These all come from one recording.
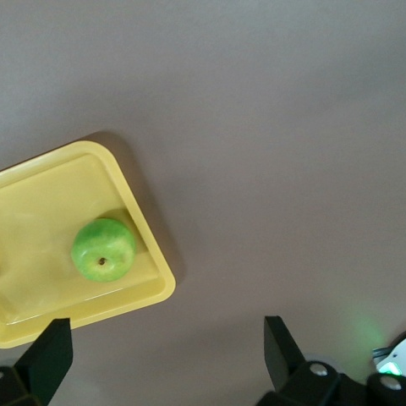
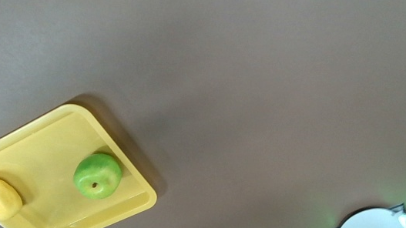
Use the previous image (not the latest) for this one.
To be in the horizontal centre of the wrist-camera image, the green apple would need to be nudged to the right.
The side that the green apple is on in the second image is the left.
